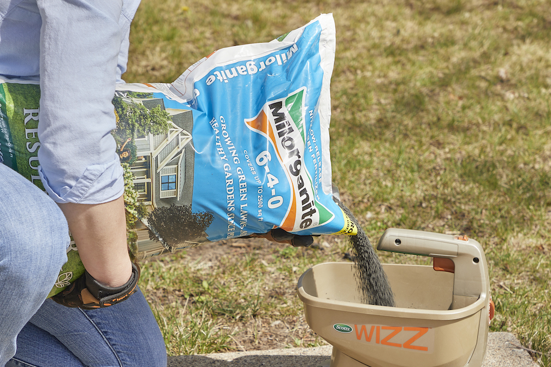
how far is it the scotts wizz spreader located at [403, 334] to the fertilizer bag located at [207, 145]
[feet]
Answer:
1.4 feet
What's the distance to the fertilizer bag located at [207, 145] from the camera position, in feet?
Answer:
4.3 feet
